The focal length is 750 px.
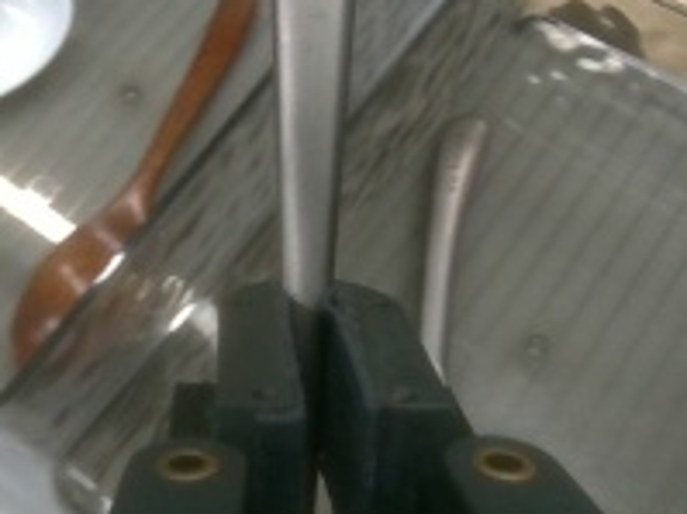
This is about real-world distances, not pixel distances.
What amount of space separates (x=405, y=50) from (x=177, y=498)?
0.580 feet

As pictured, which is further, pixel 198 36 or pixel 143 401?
pixel 198 36

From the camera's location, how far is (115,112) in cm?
29.0

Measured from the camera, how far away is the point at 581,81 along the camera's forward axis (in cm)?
31.4

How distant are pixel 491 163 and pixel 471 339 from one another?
0.072 meters

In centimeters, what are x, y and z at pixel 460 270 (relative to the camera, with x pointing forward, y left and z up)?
(27.4, -4.0, -0.5)

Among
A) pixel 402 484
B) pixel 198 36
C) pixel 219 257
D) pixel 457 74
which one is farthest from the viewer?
pixel 198 36

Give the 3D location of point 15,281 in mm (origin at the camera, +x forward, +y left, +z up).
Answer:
(257, 118, -8)

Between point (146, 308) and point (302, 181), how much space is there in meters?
0.140

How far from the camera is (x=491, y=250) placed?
27.8 cm

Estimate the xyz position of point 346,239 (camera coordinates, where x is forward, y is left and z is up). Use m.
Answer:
(0.273, 0.000, 0.006)

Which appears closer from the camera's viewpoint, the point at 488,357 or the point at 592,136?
the point at 488,357

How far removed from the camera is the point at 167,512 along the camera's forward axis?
0.061 m

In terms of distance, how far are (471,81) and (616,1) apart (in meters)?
0.059

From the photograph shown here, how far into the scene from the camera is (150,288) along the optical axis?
20.8cm

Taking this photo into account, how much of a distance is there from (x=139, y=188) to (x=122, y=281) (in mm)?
83

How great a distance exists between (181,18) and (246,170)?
0.390 feet

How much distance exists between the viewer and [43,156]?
27.9cm

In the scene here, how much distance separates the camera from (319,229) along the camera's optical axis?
0.280ft

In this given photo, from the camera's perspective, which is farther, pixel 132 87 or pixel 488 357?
pixel 132 87

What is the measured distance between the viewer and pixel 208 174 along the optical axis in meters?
0.203

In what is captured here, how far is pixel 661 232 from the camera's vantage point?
0.287 meters

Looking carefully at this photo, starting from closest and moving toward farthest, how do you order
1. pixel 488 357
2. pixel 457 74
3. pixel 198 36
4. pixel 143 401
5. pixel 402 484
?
pixel 402 484, pixel 143 401, pixel 488 357, pixel 457 74, pixel 198 36
